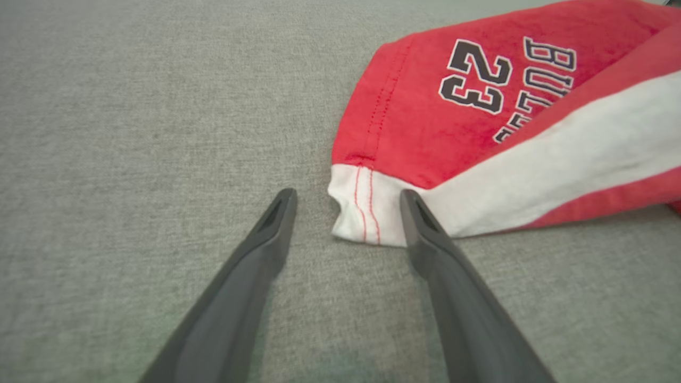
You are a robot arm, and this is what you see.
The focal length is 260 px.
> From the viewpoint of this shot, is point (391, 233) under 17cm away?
yes
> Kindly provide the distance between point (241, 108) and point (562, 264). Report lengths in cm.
roughly 14.9cm
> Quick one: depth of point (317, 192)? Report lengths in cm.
roughly 10.0cm
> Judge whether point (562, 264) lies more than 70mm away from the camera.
yes
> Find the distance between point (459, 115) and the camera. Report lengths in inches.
roughly 4.8in
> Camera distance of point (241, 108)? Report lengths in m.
roughly 0.121m
